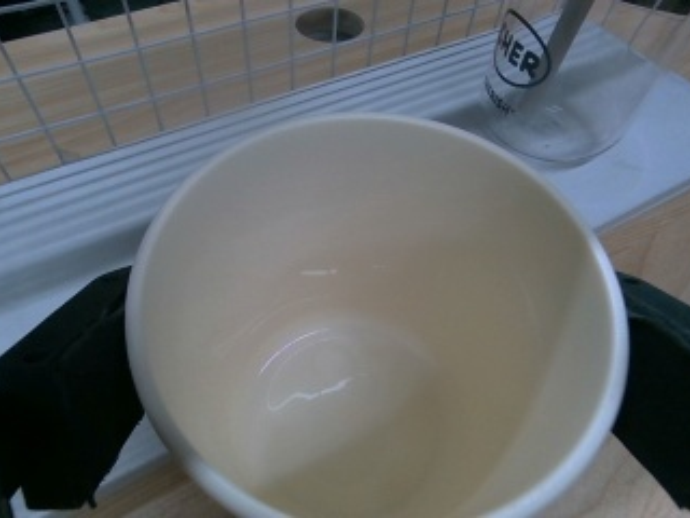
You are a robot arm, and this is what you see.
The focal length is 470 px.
> Estimate the distance from the camera to point (382, 361). I need it in inches.
about 5.1 inches
> How far is point (173, 294) from where the picture was taken (inches)?
about 3.3 inches
> how far away is point (285, 419) from the camera in this shot
I need it in inches.
about 4.6 inches
> Where along the depth axis is point (225, 67), counting from the camera (inches)?
about 11.6 inches
> What is the distance between the camera and point (175, 268) (inches)?
about 3.3 inches
> Find which of point (514, 365) and point (22, 374) lies farther from the camera.
point (514, 365)
> If you stretched a string from point (514, 365) straight to point (173, 294), how long would it be (inches)?
about 2.7 inches
> Roughly how far is point (225, 67) from point (382, 361) in the actual scene (inches)?
about 9.5 inches
